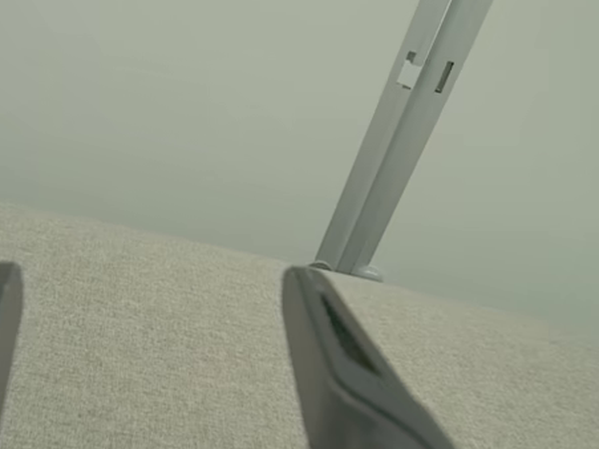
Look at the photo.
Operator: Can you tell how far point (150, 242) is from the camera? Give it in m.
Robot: 0.46 m
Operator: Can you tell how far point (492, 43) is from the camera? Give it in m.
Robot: 0.78 m
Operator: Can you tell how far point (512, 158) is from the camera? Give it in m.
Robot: 0.84 m
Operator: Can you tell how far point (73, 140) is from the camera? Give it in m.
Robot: 0.71 m
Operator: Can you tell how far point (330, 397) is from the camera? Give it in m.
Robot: 0.08 m
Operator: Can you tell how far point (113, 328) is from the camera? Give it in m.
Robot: 0.33 m
